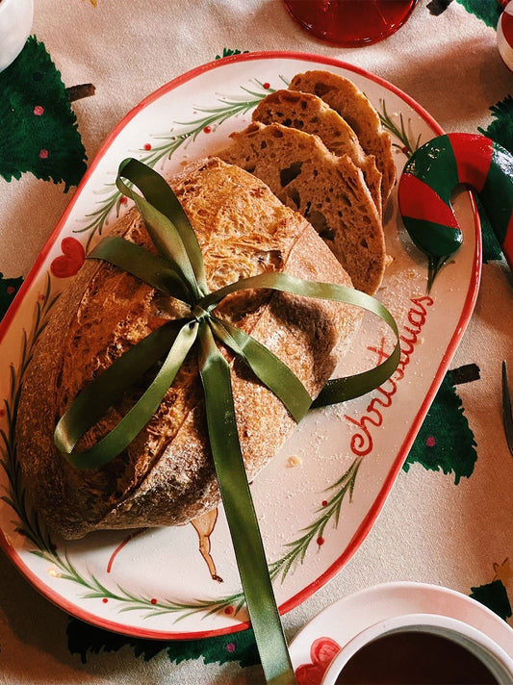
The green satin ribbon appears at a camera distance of 58 cm.
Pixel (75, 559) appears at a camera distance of 63 cm.
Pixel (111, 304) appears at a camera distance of 60 cm.
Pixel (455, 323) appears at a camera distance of 69 cm.
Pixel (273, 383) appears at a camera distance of 60 cm.
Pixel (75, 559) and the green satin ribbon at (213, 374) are 14 cm apart.
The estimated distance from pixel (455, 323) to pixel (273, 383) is 15 cm.
